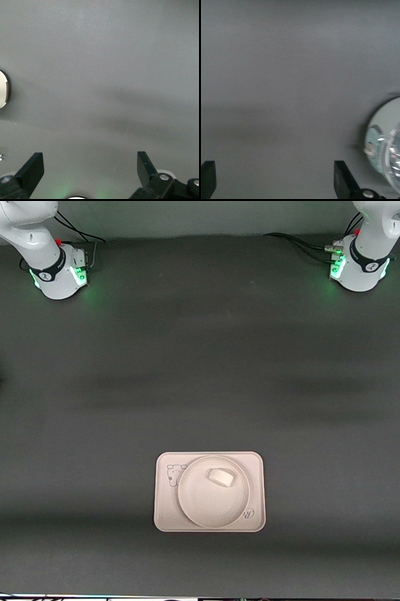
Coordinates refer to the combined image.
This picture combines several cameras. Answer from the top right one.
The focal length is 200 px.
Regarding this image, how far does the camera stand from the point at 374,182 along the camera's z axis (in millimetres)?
647

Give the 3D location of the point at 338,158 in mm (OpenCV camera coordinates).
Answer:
(116, 180, 628)

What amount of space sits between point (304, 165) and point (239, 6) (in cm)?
50.1

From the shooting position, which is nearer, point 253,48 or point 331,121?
point 253,48

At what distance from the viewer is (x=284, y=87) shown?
57.7cm

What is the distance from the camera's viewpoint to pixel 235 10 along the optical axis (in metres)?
0.53

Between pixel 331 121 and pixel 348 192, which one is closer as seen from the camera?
pixel 348 192

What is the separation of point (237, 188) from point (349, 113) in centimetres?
43.3

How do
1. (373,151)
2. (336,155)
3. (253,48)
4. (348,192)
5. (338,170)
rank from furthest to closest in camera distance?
(336,155), (253,48), (373,151), (338,170), (348,192)

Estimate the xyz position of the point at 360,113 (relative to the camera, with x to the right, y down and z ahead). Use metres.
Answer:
(0.173, 0.041, 0.598)

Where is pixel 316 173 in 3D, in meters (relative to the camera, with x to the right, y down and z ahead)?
(0.050, 0.230, 0.638)

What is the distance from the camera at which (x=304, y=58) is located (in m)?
0.56

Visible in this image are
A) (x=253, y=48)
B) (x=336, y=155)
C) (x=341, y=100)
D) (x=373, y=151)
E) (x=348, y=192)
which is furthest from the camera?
(x=336, y=155)

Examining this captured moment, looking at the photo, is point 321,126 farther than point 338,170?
Yes

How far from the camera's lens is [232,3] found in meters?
0.53

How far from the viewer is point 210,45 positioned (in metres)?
0.55

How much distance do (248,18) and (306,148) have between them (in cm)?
41.2

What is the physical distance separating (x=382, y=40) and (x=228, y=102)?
0.47 metres

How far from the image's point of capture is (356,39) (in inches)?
21.73

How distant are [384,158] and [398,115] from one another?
0.342 feet

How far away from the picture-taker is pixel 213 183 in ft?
0.48

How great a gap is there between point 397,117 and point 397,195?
31.8 centimetres

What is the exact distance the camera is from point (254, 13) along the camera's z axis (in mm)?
532
